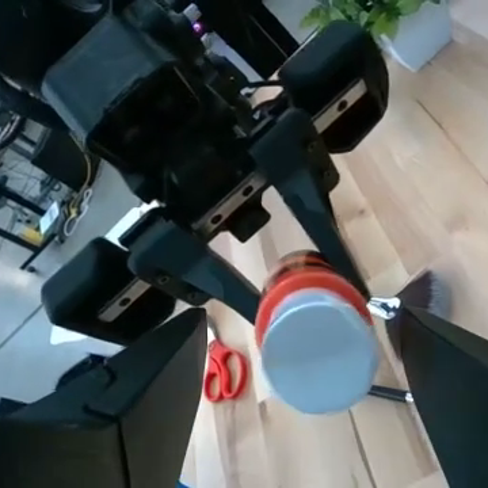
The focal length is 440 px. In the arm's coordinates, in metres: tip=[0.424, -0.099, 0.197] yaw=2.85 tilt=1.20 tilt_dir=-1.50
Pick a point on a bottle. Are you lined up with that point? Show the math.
Bottle: at (317, 343)
Where the gripper would land if lowered vertically: (305, 324)
Offset right in the image ≈ 0.005 m
Offset up in the image ≈ -0.008 m
Image right, in the arm's axes = (cos(yaw), sin(yaw)) = (cos(2.85), sin(2.85)) = (-0.958, 0.287)
Image up, in the arm's axes = (-sin(yaw), cos(yaw)) = (-0.287, -0.958)
Move = offset right * image right + offset up * image up = 0.005 * (-0.958, 0.287) + (-0.008) * (-0.287, -0.958) = (-0.002, 0.009) m
Goal = tip + move = (0.424, -0.099) + (-0.002, 0.009) = (0.422, -0.090) m
Distance to move = sqrt((-0.002)^2 + 0.009^2) = 0.009 m
Lined up (within 0.02 m)? 0.009 < 0.02, so yes
